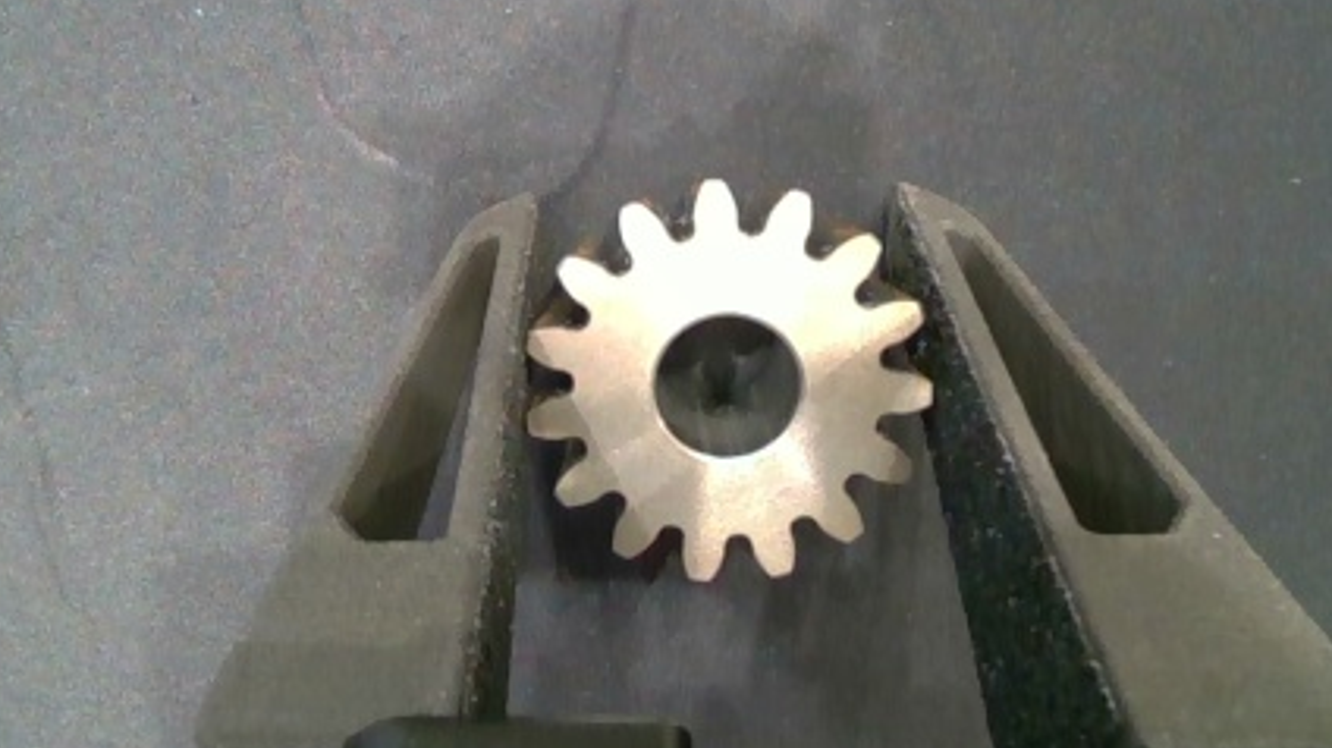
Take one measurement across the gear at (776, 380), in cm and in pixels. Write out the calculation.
Real size ≈ 3.4 cm
Edge pixels: (573, 380), (928, 380)
Size in pixels = 928 - 573 = 355 px
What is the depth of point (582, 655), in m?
0.133
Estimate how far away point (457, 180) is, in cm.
12.5
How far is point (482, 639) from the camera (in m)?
0.071
